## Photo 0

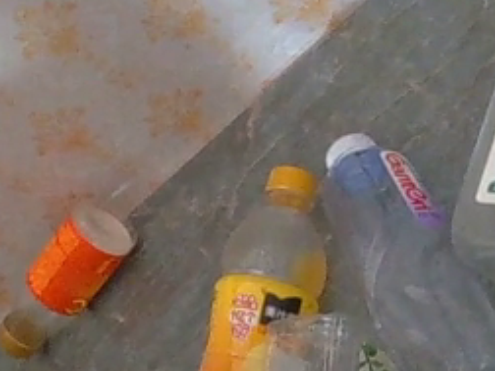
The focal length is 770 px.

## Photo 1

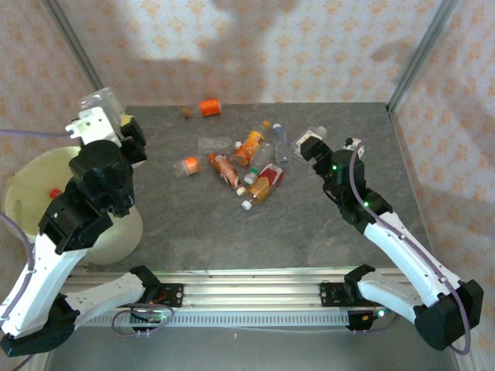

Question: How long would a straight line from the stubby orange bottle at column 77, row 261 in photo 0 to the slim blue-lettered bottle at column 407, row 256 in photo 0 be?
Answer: It comes to 32.4 centimeters.

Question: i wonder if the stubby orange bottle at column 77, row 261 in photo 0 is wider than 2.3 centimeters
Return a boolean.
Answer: true

